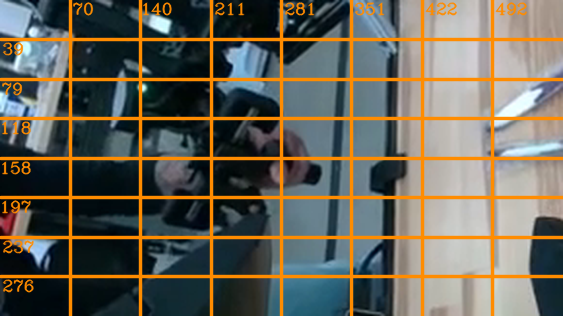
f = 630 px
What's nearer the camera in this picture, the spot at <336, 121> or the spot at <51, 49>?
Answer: The spot at <336, 121>.
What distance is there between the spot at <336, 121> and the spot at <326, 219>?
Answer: 1.4 ft.
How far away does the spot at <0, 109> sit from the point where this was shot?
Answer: 11.5 ft.
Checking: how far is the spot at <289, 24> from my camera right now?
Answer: 3.0 ft.
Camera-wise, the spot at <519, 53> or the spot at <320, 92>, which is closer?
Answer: The spot at <519, 53>.
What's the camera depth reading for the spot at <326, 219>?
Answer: 8.1 ft.
